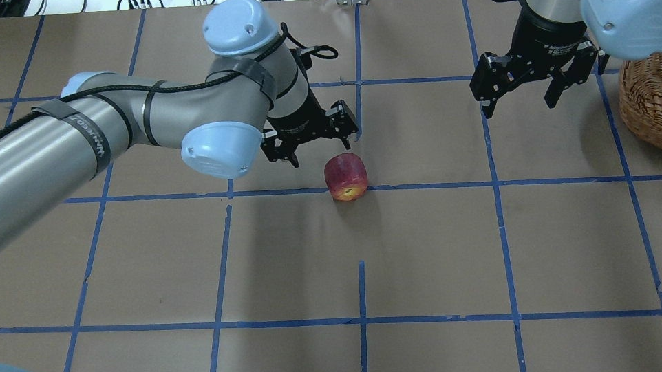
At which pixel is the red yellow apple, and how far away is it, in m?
(345, 174), 0.827 m
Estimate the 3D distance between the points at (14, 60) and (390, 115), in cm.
84.9
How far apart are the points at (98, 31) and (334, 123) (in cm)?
70.5
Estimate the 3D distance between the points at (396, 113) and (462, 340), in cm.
44.1
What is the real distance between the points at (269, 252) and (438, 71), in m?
0.503
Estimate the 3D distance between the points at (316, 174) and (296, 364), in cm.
34.0
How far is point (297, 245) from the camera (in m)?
0.845
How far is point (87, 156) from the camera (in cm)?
44.6
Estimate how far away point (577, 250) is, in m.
0.815
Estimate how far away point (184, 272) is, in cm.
83.4
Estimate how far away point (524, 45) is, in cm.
55.5
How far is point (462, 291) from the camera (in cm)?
79.6
